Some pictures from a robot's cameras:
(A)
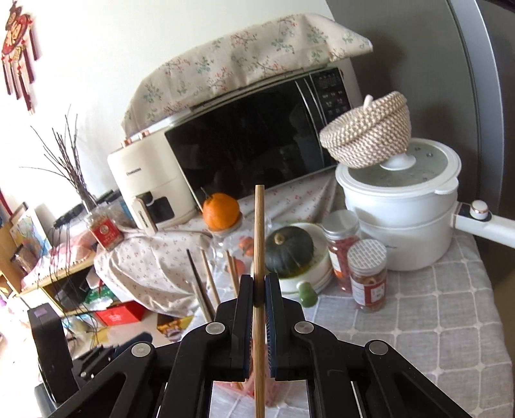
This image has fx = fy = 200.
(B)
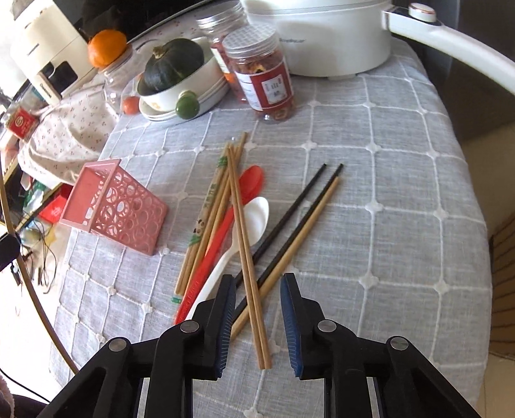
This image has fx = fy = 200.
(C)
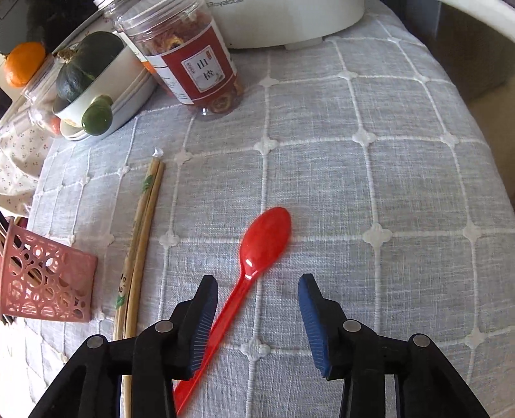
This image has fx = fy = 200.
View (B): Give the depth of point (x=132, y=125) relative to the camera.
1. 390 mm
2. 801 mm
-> 1
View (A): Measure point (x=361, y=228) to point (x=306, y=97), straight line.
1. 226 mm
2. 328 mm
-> 2
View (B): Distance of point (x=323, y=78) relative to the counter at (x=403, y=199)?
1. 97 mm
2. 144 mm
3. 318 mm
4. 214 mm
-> 4
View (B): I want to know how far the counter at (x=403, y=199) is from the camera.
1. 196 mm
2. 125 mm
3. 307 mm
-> 1
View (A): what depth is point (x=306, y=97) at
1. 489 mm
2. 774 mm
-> 1
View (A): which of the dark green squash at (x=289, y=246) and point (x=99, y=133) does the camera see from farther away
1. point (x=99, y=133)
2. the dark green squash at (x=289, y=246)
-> 1
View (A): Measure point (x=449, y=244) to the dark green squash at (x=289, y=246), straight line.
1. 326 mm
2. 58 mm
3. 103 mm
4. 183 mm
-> 1
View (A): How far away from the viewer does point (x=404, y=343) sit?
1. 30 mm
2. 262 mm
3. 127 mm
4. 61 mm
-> 2
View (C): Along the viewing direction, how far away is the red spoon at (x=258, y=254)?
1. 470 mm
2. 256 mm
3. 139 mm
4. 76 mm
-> 3
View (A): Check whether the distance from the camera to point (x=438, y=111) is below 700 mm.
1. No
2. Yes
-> 2
